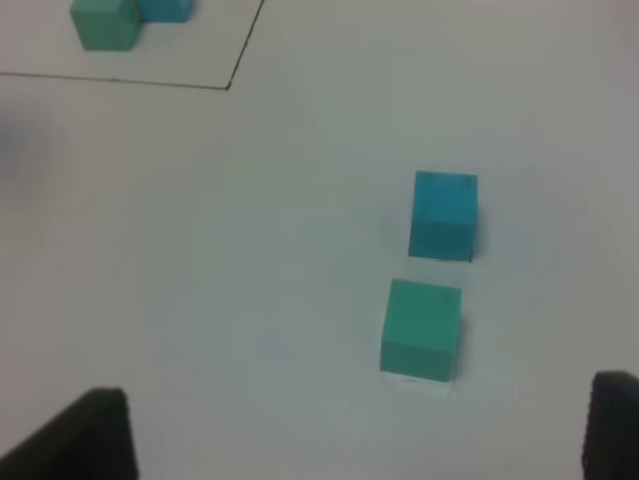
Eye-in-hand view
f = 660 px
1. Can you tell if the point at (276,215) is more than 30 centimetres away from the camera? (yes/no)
Yes.
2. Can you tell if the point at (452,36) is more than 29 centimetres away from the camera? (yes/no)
Yes.
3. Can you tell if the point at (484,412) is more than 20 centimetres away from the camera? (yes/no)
Yes.
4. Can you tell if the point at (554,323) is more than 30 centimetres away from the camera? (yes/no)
Yes.
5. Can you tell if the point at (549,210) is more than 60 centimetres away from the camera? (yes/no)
No.
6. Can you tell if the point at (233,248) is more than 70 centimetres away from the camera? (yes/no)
No.
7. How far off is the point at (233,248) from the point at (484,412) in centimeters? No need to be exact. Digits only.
19
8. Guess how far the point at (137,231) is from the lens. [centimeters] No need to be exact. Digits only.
45
